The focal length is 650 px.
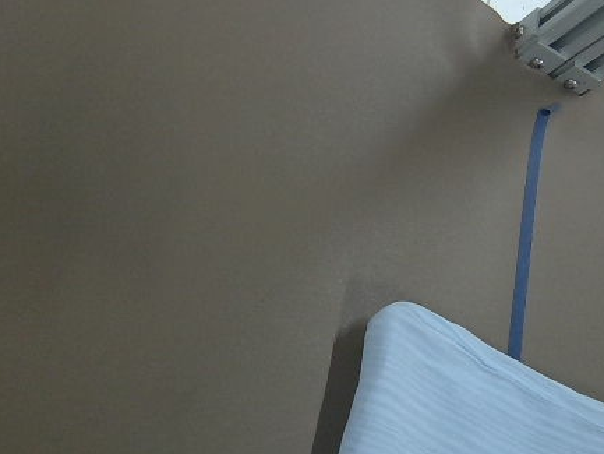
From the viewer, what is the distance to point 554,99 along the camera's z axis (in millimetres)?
452

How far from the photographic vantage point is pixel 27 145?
11.70 inches

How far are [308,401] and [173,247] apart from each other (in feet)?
0.319

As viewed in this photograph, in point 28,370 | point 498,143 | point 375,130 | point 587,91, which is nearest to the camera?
point 28,370

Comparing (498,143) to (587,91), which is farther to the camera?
(587,91)

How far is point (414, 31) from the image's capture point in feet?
1.371

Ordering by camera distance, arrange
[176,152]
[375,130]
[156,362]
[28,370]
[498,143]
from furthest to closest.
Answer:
1. [498,143]
2. [375,130]
3. [176,152]
4. [156,362]
5. [28,370]

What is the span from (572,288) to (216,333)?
235mm

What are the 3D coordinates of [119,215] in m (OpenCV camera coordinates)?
(-0.083, -0.005, 0.304)

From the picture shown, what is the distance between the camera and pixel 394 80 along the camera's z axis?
0.397 metres

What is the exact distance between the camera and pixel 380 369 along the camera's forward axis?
0.322 m

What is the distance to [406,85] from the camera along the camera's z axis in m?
0.400

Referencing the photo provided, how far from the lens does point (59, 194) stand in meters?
0.296

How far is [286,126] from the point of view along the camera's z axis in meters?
0.356

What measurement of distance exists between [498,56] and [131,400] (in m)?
0.326

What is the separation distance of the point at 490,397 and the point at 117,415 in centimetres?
19.4

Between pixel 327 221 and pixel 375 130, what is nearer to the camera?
pixel 327 221

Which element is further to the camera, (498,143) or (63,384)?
(498,143)

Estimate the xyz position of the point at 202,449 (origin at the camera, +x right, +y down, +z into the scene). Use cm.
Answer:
(-4.2, 9.5, 28.7)

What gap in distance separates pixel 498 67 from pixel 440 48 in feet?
0.160

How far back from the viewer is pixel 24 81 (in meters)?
0.306

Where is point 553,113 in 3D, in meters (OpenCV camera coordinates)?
(0.179, -0.080, 0.448)

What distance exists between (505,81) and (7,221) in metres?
0.322
